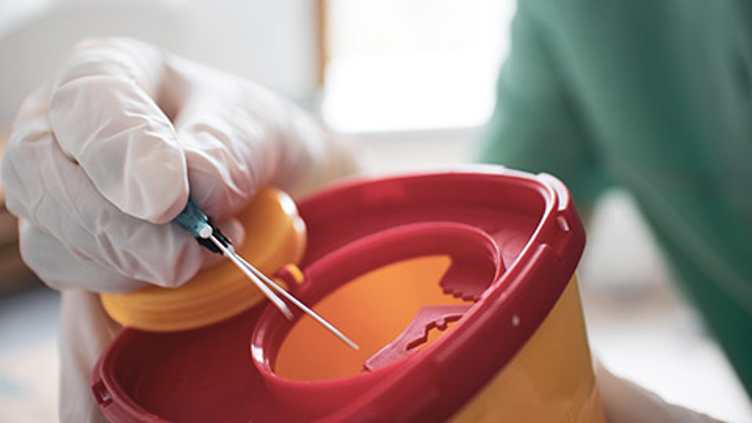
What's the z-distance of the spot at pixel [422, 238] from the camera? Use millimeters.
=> 276 mm
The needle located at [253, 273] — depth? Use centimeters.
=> 26.1 cm
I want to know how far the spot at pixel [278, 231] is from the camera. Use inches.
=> 10.8 in
